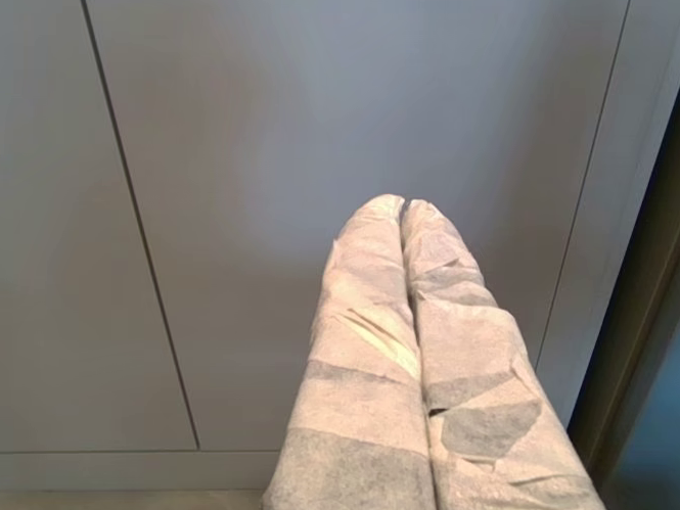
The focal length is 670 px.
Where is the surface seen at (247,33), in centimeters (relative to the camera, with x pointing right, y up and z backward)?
(-7.7, 18.5, -55.6)

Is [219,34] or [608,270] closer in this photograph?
[219,34]

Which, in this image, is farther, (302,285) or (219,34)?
(302,285)

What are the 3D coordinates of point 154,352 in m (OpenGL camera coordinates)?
(-0.224, -0.117, -0.806)

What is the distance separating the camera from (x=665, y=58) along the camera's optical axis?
1.910 feet

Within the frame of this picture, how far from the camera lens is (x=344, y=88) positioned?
59.0 centimetres

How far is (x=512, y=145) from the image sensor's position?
63.4 centimetres

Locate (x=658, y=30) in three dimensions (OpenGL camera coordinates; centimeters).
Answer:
(27.0, 19.1, -56.6)

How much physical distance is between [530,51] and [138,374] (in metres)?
0.585

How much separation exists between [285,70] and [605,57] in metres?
0.279

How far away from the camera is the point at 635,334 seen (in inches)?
29.09

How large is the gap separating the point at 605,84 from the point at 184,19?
37.0cm

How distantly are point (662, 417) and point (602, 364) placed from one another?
9.0cm

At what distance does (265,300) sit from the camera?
0.756m

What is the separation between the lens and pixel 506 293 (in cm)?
75.9

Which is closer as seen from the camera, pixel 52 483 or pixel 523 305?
pixel 523 305

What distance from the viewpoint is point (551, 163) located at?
0.648 meters

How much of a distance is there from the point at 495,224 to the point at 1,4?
1.610 feet

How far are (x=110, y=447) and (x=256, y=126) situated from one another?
55.6 cm

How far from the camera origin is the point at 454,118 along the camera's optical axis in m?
0.613

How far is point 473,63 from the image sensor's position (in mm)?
579

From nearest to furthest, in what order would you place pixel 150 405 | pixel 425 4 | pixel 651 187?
pixel 425 4, pixel 651 187, pixel 150 405

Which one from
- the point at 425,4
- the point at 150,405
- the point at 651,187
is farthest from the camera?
the point at 150,405
